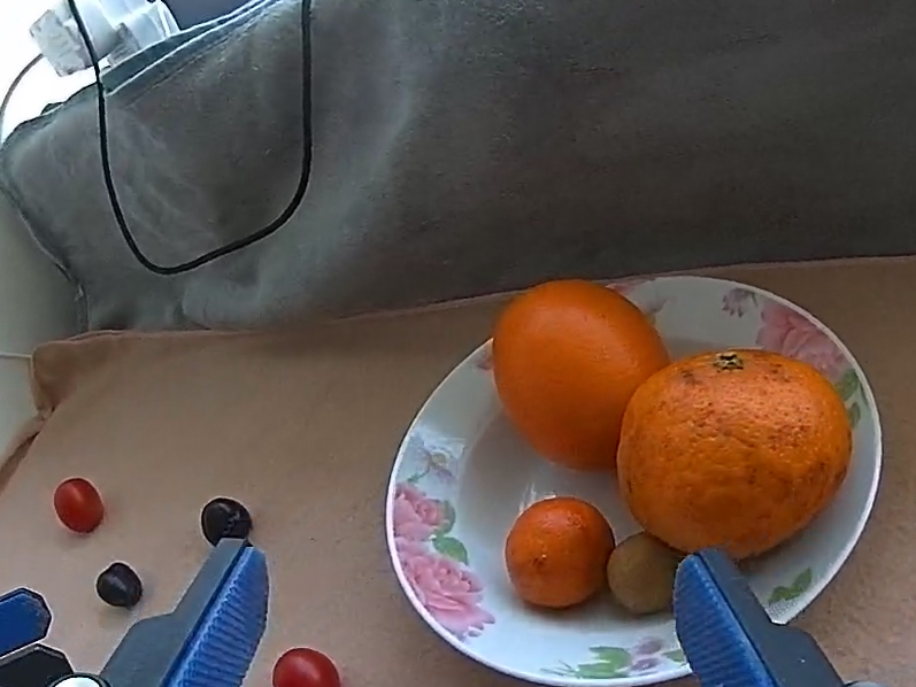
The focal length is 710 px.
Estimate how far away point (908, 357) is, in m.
0.239
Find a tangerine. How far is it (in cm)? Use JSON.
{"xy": [572, 348], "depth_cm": 23.9}
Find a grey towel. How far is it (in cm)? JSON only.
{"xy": [872, 43], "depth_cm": 20.2}
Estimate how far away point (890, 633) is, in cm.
17.7
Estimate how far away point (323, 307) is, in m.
0.386
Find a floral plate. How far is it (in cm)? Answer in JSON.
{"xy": [463, 472], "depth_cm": 27.8}
